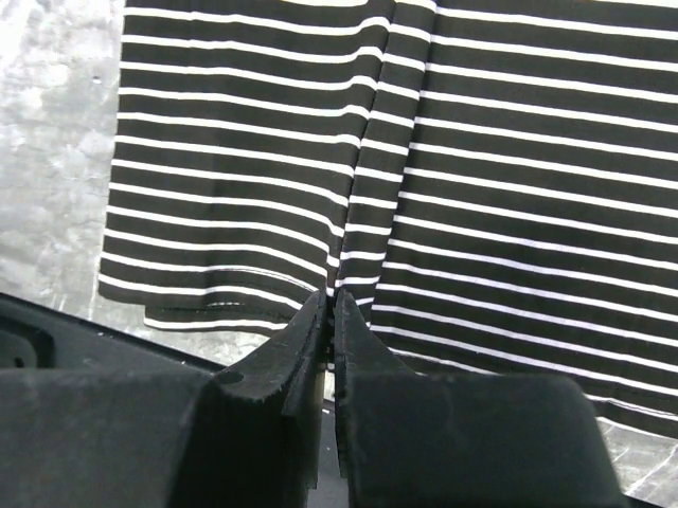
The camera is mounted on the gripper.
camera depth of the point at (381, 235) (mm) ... 162
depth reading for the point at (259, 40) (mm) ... 162
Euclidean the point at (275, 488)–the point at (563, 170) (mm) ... 143
